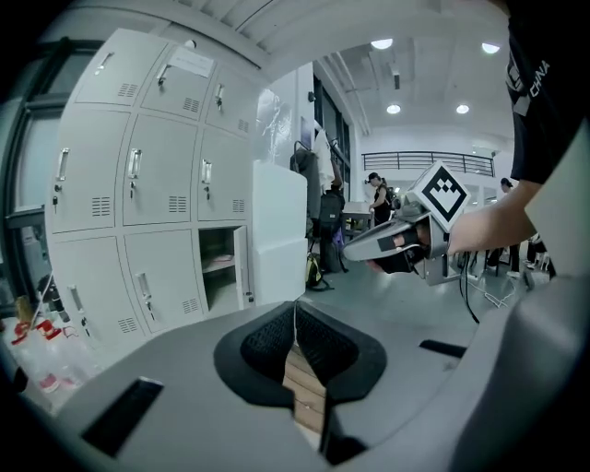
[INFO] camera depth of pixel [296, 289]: 114 centimetres
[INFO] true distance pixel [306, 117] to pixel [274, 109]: 145 centimetres
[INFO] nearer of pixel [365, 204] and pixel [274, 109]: Pixel [274, 109]
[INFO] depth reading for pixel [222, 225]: 65 centimetres
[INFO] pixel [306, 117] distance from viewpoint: 194 centimetres
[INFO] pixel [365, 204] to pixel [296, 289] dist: 177 centimetres
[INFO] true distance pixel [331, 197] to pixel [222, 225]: 121 centimetres
